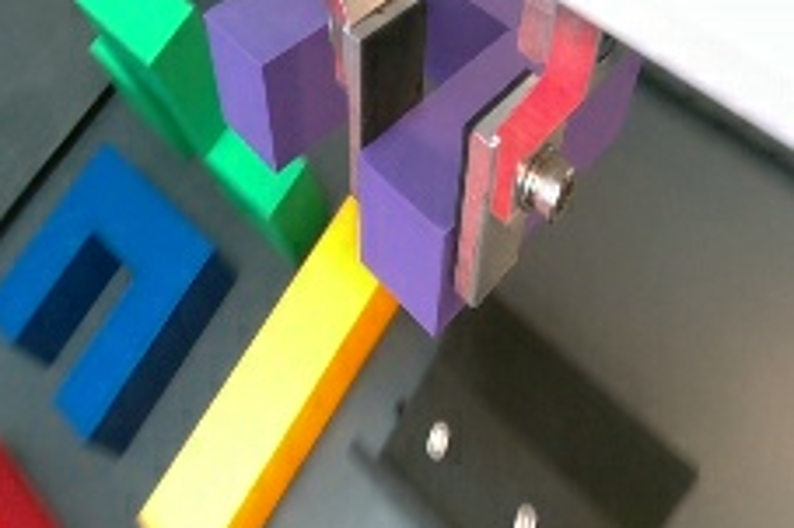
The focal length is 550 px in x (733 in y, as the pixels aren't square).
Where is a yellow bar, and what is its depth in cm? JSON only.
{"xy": [281, 414], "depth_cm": 25.8}
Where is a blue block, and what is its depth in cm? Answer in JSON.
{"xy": [103, 288], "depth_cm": 33.6}
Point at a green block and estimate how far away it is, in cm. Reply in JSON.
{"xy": [176, 57], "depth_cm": 25.5}
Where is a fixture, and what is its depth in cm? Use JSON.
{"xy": [547, 512], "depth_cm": 25.8}
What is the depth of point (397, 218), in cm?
14.6
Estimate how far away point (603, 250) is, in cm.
29.6
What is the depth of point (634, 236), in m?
0.296
